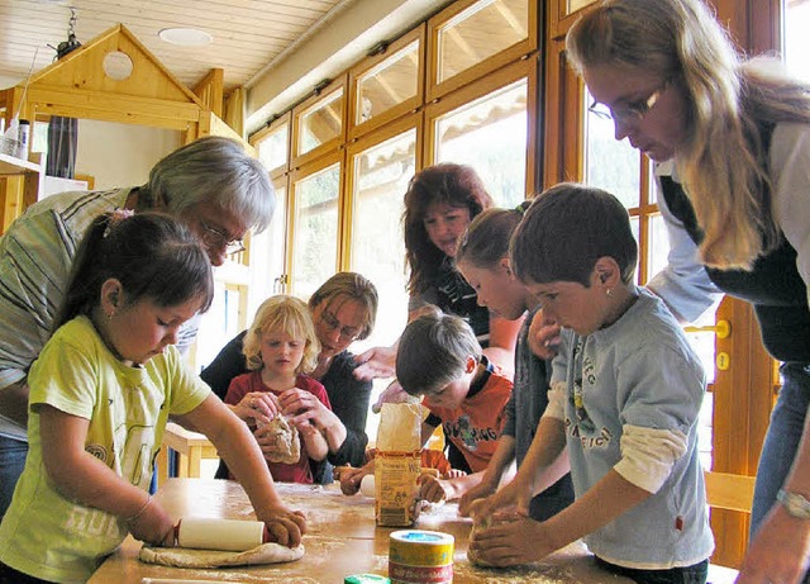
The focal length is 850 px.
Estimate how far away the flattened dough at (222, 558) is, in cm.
121.3
